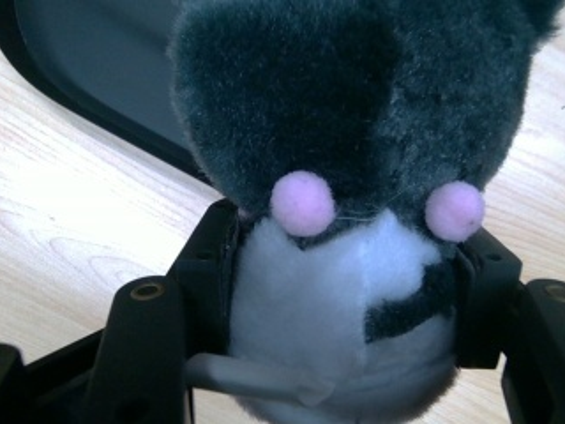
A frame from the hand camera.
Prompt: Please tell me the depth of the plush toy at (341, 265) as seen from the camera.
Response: 6.5 centimeters

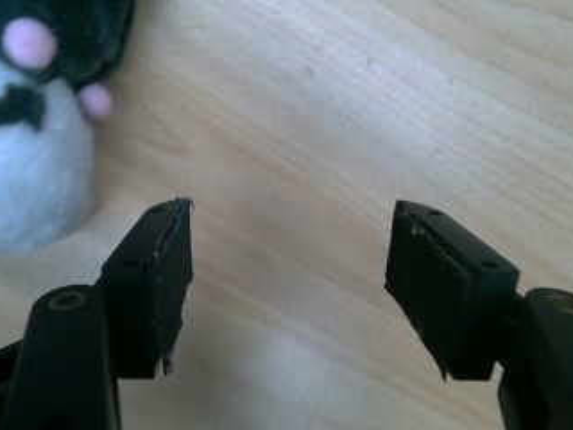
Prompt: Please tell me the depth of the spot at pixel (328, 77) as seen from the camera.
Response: 14.2 centimeters

